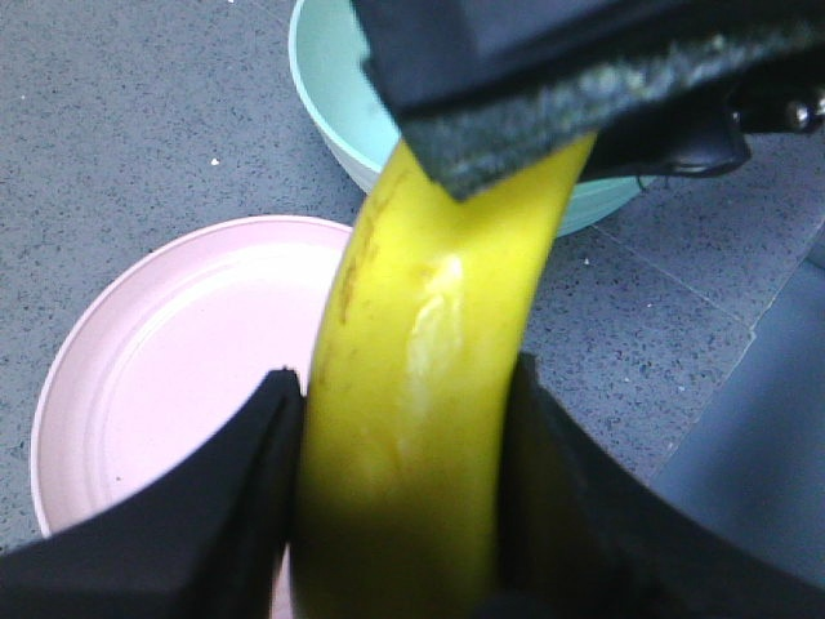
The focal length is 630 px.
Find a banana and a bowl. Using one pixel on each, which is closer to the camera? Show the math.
Banana: pixel (428, 310), depth ≈ 10.4 cm
Bowl: pixel (328, 44), depth ≈ 32.6 cm
Depths: 10.4 < 32.6
Closer to the camera: banana
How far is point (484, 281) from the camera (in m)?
0.11
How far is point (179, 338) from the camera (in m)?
0.33
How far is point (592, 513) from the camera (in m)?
0.08
